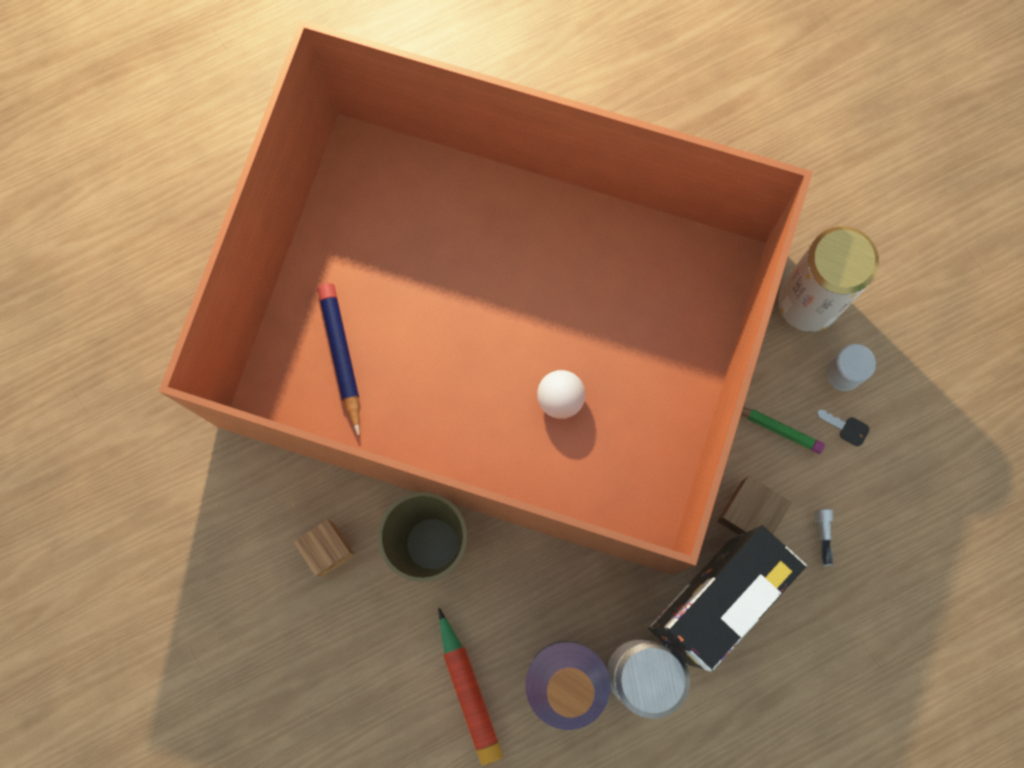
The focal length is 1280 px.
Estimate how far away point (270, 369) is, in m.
1.09
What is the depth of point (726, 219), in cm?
107.2
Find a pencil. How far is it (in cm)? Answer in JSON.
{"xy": [783, 430], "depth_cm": 106.0}
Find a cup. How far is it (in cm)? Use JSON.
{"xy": [422, 536], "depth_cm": 105.6}
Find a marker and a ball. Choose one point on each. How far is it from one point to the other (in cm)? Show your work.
Marker: at (339, 350), depth ≈ 107.3 cm
Ball: at (561, 394), depth ≈ 103.7 cm
Gap across the image ≈ 18.9 cm
Depth gap = 107.3 − 103.7 = 3.6 cm
Straight-line distance = √(gap across the image² + depth gap²) = √(18.9² + 3.6²) = 19.2 cm
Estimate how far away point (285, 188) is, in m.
1.04
